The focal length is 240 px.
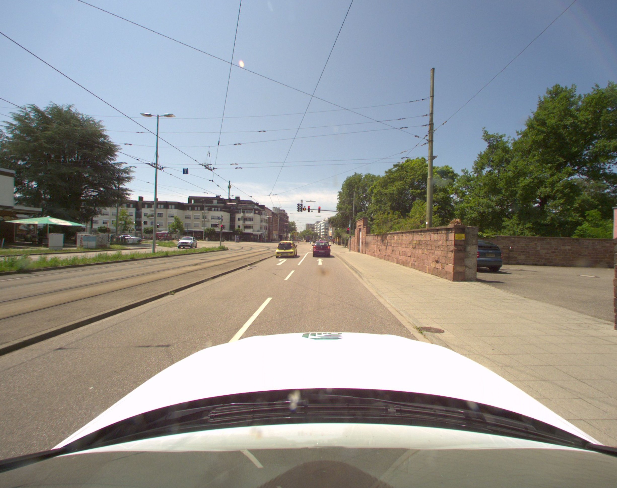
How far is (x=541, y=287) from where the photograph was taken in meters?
7.42

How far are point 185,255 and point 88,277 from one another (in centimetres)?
1159

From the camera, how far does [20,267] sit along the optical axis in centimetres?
971

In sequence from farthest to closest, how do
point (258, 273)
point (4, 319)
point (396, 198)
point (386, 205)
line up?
point (386, 205) → point (396, 198) → point (258, 273) → point (4, 319)

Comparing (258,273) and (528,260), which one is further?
(528,260)

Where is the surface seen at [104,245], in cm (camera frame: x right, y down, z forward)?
(-2126, 9, 2669)

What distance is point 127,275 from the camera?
32.6 feet

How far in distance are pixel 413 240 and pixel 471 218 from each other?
20112 mm

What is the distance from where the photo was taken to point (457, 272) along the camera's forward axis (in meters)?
8.38

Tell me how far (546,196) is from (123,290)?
34640 millimetres

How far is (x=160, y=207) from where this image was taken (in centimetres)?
8146

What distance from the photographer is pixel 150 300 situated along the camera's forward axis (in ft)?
21.2

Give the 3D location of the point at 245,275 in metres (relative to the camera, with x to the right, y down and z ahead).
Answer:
(-2.76, 1.38, 11.06)

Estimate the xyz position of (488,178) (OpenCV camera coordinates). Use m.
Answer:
(19.53, -6.92, 25.39)

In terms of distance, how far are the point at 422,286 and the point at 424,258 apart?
353 centimetres

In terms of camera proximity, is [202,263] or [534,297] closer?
[534,297]

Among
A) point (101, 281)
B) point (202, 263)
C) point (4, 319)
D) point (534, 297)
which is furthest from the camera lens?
point (202, 263)

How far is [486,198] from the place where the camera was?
2529cm

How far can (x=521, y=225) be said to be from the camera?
22.5 meters

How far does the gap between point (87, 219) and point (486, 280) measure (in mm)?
48476

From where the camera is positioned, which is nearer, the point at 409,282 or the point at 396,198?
the point at 409,282

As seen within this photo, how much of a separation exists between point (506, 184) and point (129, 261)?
103 feet

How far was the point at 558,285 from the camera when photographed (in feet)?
25.9
